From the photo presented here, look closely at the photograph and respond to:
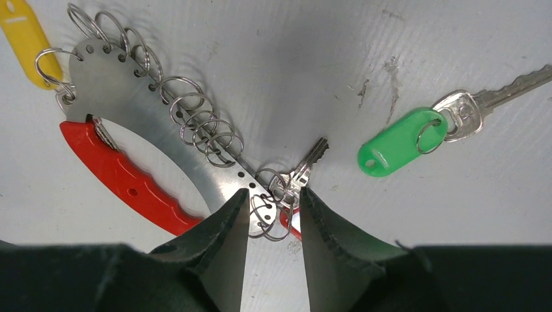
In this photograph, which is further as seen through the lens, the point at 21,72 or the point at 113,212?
the point at 113,212

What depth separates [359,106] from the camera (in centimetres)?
14.7

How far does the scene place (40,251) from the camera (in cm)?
3.3

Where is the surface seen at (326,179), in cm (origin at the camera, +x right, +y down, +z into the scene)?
(3.0, 1.3, 17.2)

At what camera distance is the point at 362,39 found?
131mm

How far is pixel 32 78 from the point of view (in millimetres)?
164

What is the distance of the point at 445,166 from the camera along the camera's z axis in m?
0.156

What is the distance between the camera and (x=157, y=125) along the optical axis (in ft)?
0.552

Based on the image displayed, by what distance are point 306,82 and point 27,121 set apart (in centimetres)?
18.5

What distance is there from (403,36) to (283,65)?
5.7cm

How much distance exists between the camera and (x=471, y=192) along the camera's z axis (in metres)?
0.162

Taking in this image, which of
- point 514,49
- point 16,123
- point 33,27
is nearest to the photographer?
point 514,49

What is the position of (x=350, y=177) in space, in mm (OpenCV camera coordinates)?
(44, 11, 168)

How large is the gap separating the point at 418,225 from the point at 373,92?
3.72 inches

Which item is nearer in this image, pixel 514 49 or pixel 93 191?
pixel 514 49

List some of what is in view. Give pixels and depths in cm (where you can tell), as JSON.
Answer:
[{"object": "green-tagged key", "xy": [401, 143], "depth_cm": 15.0}, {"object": "keyring", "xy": [130, 97]}, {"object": "red-tagged key", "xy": [304, 168], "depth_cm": 16.9}]

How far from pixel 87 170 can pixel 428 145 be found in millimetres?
220

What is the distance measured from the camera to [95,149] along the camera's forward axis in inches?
7.03
